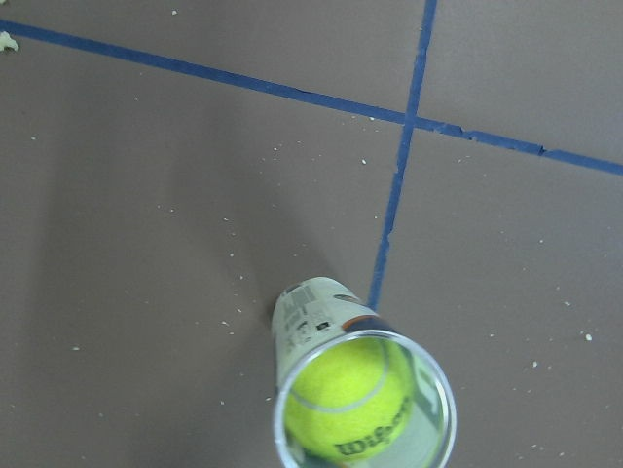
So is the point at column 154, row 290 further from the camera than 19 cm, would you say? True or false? True
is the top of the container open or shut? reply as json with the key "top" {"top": "open"}
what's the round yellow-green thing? it's a wilson tennis ball.
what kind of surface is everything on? a brownish-grey floor with blue lines
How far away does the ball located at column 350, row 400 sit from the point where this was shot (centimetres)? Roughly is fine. Approx. 26 cm
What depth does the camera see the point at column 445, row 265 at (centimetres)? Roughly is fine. Approx. 41 cm
